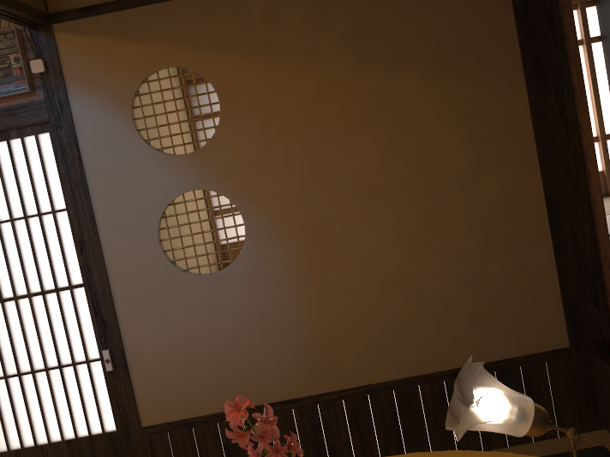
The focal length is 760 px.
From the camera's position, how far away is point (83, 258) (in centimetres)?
368

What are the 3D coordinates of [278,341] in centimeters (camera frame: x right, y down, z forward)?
(-13, 55, 374)

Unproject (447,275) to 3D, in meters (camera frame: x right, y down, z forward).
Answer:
(0.69, 0.23, 3.70)

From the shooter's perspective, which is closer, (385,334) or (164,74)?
(385,334)

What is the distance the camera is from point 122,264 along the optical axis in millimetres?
3692

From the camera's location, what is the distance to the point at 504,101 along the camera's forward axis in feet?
11.8

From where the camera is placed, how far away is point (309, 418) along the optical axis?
3.78 m

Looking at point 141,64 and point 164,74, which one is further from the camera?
point 164,74

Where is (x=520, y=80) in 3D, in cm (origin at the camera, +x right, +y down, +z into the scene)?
(102, -70, 357)

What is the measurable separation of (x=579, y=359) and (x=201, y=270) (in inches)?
153

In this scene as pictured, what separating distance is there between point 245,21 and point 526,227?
1.66 m

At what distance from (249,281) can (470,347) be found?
3.70 ft

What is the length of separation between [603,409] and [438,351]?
86 cm

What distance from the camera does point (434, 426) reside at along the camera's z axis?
3.79 metres

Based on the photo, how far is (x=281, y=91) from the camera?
141 inches

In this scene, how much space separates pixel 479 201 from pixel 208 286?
1.37m

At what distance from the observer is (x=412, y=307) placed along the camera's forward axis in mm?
3717

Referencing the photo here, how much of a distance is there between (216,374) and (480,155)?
1.67m

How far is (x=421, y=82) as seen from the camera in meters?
3.57

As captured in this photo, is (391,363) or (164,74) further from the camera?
(164,74)

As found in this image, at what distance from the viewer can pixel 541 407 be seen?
1582mm
